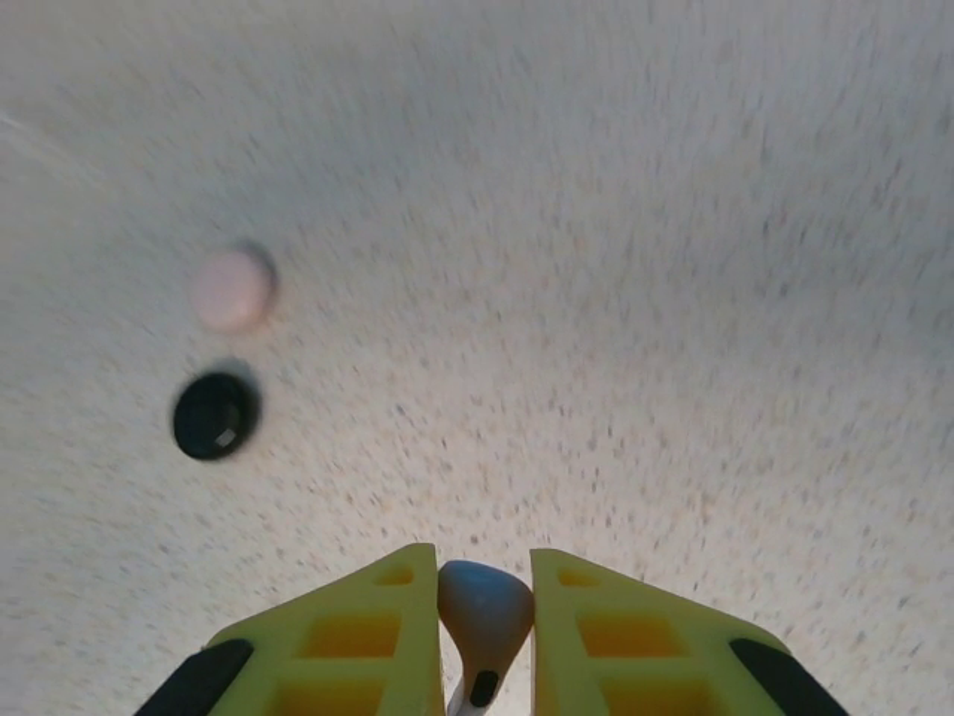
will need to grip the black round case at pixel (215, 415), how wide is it 47 mm.
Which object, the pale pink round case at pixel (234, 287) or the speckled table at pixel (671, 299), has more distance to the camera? The pale pink round case.
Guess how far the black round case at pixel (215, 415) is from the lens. 305 mm.
